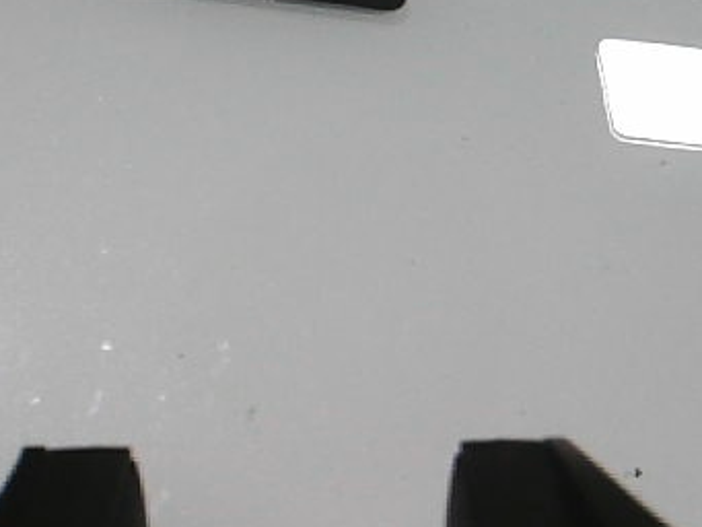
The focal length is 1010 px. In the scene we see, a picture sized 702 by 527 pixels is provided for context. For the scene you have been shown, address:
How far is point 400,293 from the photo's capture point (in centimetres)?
43.5

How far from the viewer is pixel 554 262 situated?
45.8 centimetres

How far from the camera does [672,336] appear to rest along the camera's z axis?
443mm

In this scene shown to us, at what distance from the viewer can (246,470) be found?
37.5cm

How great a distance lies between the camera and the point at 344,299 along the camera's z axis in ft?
1.408

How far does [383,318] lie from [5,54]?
0.755 ft

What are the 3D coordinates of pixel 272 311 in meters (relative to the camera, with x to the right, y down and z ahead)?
(-0.032, 0.020, 0.419)

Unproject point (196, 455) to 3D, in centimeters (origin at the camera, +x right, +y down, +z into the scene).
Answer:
(-5.7, 7.2, 37.5)

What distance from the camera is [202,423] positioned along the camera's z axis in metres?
0.384

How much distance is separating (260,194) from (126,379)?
0.111m

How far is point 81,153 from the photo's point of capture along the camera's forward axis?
0.456 meters

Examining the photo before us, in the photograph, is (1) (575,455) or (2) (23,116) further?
(2) (23,116)

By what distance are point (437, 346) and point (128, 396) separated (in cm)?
12.7

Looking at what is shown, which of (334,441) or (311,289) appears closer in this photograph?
(334,441)

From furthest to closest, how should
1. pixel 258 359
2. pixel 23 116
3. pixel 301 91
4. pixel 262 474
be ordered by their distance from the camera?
1. pixel 301 91
2. pixel 23 116
3. pixel 258 359
4. pixel 262 474

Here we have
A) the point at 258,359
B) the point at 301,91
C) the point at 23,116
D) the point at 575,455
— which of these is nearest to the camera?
the point at 575,455

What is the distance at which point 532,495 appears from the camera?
0.353 ft

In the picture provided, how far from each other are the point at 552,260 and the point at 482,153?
0.067 metres

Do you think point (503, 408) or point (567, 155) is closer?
point (503, 408)

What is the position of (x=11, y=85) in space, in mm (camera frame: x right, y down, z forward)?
(-163, -85, 475)

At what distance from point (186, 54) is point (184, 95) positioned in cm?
3.0

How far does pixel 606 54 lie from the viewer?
21.68 inches

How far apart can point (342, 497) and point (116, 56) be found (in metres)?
0.252
